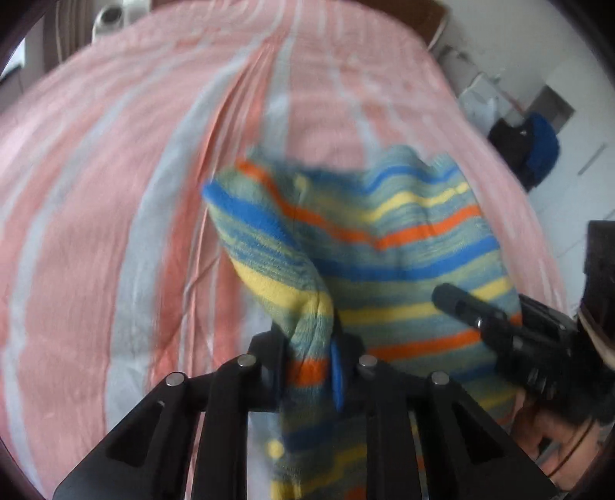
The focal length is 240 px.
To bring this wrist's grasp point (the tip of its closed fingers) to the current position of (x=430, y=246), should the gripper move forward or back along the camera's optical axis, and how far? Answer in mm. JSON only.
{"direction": "forward", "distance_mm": 29}

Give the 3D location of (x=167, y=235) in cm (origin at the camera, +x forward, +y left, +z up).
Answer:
(12.3, 8.1, 1.2)

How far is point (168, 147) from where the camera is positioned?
5.95 inches

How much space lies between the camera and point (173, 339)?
102 mm

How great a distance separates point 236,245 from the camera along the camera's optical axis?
0.113 metres

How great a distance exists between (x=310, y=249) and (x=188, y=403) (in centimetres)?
10.1

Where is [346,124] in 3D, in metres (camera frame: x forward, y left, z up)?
(0.250, -0.048, 0.156)

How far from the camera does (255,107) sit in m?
0.209

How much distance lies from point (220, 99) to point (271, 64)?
186 millimetres

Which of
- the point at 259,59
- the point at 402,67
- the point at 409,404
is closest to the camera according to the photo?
the point at 409,404

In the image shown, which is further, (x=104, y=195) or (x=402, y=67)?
(x=402, y=67)

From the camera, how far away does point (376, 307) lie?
140mm

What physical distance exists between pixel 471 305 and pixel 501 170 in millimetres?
521

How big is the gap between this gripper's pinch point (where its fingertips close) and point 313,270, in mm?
35

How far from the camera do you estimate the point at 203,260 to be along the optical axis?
0.410 ft

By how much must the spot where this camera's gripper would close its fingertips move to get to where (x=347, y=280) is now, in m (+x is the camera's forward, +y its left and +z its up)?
(0.011, -0.026, 0.020)

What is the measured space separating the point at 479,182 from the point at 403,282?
12.77 inches

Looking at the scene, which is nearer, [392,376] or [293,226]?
[392,376]

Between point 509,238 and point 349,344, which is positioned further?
point 509,238

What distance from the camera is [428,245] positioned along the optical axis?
0.160 m

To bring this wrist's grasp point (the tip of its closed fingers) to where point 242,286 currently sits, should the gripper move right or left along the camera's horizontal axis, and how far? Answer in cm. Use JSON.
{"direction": "left", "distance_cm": 3.4}

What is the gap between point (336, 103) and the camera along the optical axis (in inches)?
10.81

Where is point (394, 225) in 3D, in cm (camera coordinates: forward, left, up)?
(16.7, -6.6, 2.2)

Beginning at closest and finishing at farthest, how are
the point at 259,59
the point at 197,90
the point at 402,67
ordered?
1. the point at 197,90
2. the point at 259,59
3. the point at 402,67

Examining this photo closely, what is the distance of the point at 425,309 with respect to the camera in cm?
14.2

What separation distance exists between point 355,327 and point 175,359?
0.099 meters

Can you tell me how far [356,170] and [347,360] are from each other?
0.174m
